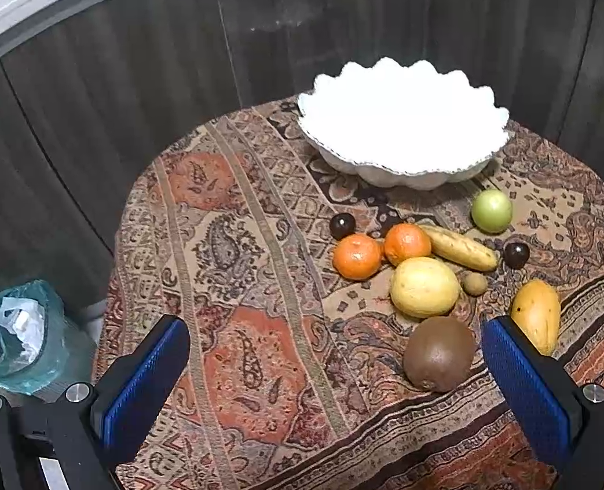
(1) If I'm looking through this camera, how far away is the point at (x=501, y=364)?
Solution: The camera is 9.2 centimetres from the point at (x=501, y=364).
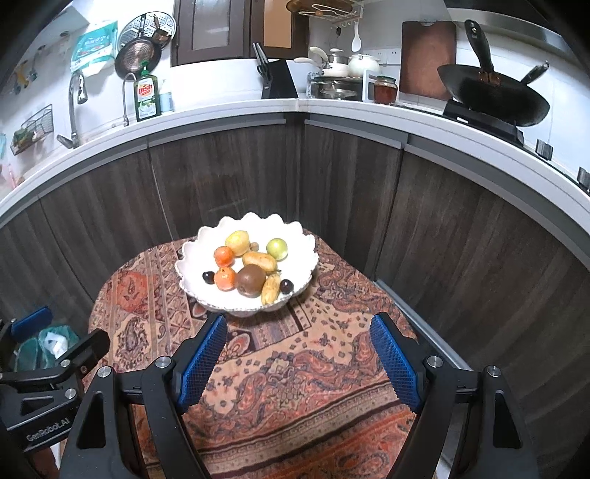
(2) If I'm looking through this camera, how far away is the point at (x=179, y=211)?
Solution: The camera is 59.4 centimetres from the point at (x=179, y=211).
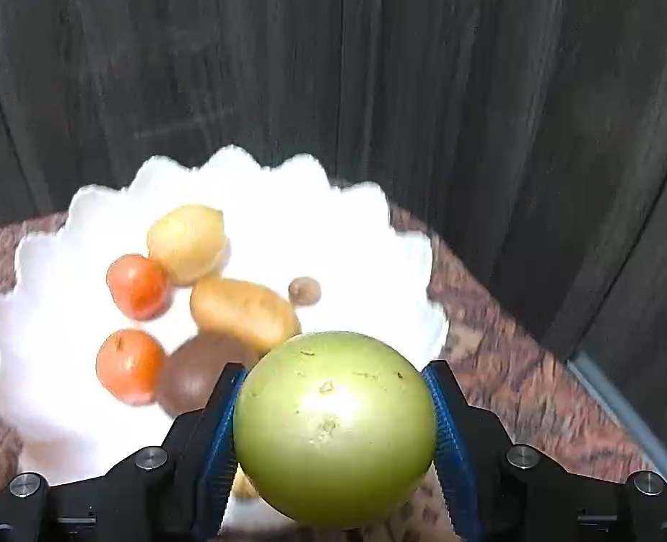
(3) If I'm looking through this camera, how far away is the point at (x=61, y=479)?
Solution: The camera is 16.6 centimetres from the point at (x=61, y=479).
